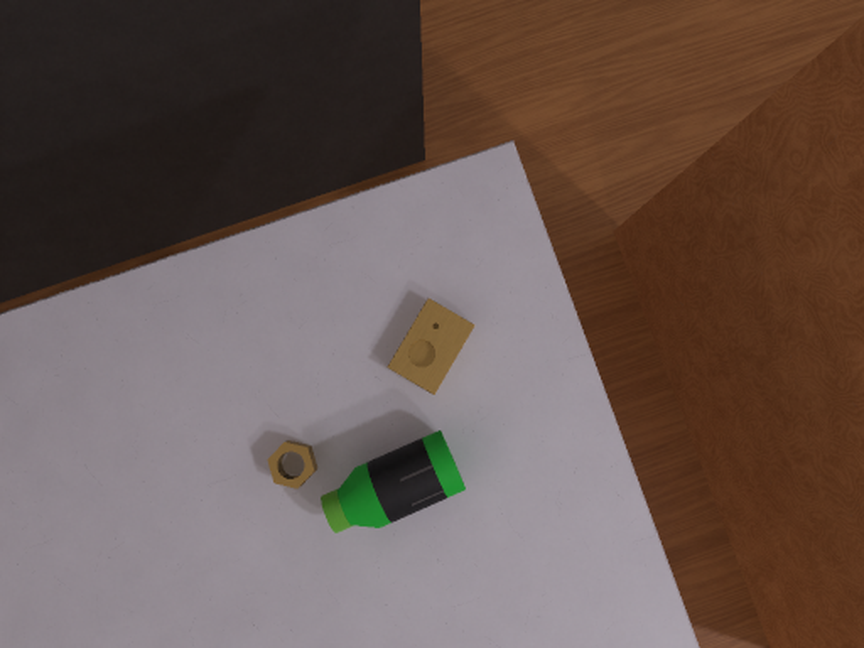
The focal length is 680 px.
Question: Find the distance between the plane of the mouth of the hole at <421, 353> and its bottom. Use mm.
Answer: ~6 mm.

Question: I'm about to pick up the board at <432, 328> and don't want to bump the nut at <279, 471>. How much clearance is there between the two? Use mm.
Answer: ~86 mm.

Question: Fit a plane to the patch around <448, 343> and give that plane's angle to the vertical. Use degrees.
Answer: ~90°.

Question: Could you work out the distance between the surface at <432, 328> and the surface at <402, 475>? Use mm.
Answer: ~115 mm.

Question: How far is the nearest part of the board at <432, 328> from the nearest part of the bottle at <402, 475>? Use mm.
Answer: ~27 mm.

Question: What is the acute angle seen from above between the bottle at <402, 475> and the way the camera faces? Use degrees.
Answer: ~67°.

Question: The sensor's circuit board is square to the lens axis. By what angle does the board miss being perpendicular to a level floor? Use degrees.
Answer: ~85°.

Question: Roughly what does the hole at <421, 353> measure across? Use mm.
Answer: ~21 mm.

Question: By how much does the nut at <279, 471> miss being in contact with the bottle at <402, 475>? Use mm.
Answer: ~18 mm.

